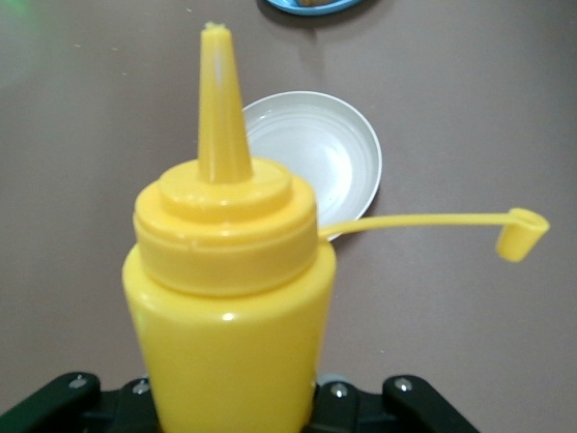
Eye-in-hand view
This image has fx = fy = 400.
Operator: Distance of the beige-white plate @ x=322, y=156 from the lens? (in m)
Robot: Roughly 0.448 m
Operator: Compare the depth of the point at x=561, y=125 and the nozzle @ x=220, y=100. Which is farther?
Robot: The point at x=561, y=125
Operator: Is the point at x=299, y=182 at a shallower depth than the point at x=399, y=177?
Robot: Yes
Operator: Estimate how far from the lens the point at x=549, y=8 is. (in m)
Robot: Roughly 0.469 m
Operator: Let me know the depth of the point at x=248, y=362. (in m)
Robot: Roughly 0.076 m
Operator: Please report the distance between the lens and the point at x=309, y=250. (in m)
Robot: Roughly 0.078 m
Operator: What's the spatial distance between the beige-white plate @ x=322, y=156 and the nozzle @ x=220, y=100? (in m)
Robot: Roughly 0.379 m
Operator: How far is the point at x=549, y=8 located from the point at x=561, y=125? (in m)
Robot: Roughly 0.161 m
